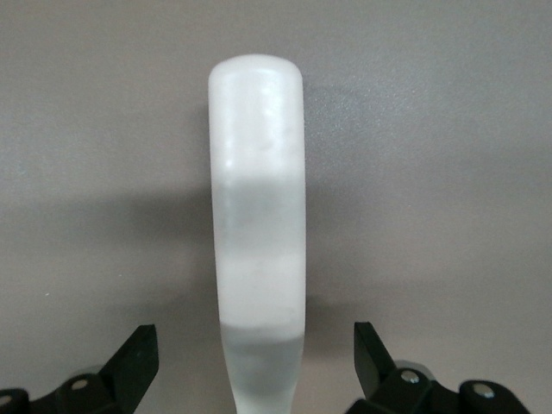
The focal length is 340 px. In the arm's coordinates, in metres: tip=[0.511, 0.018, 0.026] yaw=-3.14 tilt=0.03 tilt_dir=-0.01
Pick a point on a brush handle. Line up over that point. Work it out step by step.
Brush handle: pixel (257, 216)
Spot straight below the gripper: (256, 329)
Error right in the picture ≈ 0.004 m
Error up in the picture ≈ 0.060 m
Picture right, in the arm's axes = (cos(yaw), sin(yaw)) = (cos(-3.14), sin(-3.14)) = (-1.000, -0.002)
Picture up, in the arm's axes = (-sin(yaw), cos(yaw)) = (0.002, -1.000)
Move = error right × picture right + error up × picture up = 0.004 × (-1.000, -0.002) + 0.060 × (0.002, -1.000) = (-0.004, -0.060) m
Target = tip + move = (0.511, 0.018) + (-0.004, -0.060) = (0.507, -0.042) m
Distance to move = √((-0.004)² + (-0.060)²) = 0.060 m
Lined up to begin with (within 0.02 m)? 0.060 ≥ 0.02, so no
